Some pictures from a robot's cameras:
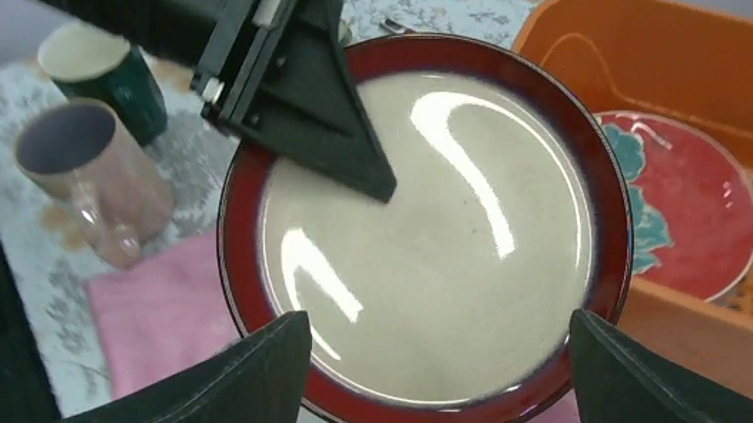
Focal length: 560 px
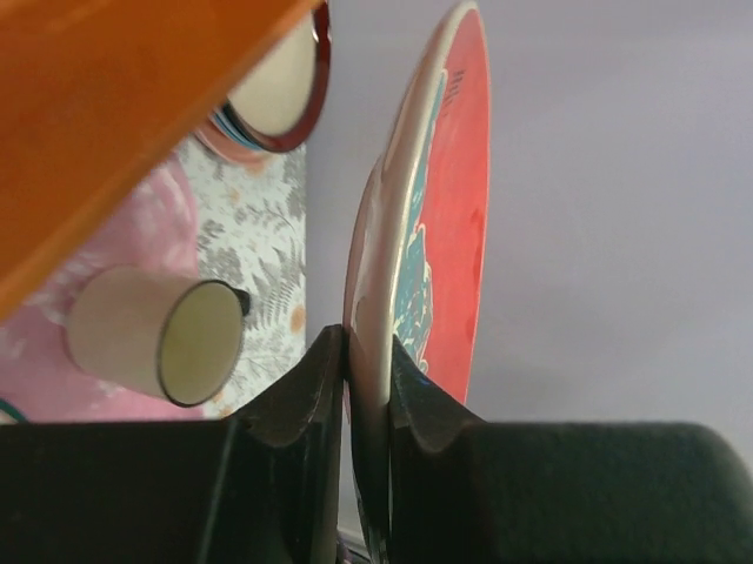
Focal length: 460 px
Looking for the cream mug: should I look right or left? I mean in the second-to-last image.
left
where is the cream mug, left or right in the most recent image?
left
